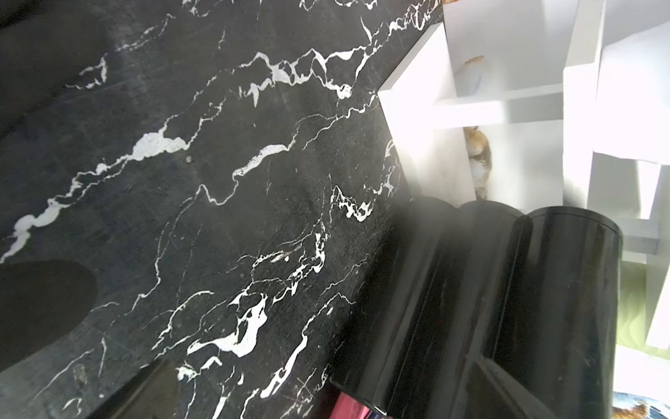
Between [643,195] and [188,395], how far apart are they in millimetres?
562

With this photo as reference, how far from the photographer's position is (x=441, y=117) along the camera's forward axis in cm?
36.1

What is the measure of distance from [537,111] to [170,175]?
12.61 inches

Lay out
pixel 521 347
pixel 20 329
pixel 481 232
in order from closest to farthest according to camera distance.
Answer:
pixel 20 329, pixel 521 347, pixel 481 232

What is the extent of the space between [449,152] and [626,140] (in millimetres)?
176

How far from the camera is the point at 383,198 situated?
331 millimetres

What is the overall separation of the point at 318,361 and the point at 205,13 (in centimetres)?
25.6

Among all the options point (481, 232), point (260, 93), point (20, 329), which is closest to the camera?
point (20, 329)

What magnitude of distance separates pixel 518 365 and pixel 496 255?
8.0 cm

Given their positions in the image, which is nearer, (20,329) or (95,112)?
(20,329)

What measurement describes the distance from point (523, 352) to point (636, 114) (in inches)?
8.03

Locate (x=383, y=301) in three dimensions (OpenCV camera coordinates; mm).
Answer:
(44, 79, 288)

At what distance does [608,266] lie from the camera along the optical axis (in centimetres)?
23.8

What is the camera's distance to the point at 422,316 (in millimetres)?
270

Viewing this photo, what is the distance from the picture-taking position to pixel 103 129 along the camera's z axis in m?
0.14

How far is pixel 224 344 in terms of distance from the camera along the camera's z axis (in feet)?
0.64

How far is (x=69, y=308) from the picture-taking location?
0.336ft

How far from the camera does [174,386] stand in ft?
0.30

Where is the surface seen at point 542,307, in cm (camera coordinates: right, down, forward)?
(14.9, 6.6, 23.0)

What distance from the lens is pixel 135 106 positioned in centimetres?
14.6

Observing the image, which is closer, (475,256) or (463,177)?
(475,256)

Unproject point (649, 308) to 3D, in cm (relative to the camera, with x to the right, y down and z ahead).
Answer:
(32.9, 9.7, 33.9)

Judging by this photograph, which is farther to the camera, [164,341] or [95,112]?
[164,341]
